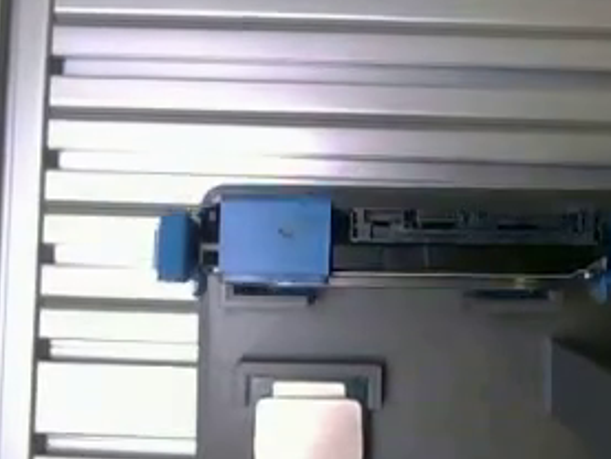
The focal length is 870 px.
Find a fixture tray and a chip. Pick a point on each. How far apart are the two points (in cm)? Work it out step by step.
Fixture tray: pixel (501, 409), depth: about 34.4 cm
Chip: pixel (309, 446), depth: about 33.3 cm
Gap in the image plane: about 7.6 cm
Depth gap = 34.4 - 33.3 = 1.1 cm
Straight-line distance = sqrt(gap in the image plane^2 + depth gap^2) = sqrt(7.6^2 + 1.1^2) = 7.7 cm
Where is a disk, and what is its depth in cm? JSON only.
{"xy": [404, 239], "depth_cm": 20.3}
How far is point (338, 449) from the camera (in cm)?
33.2
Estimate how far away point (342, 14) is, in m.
0.361
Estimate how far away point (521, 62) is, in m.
0.359
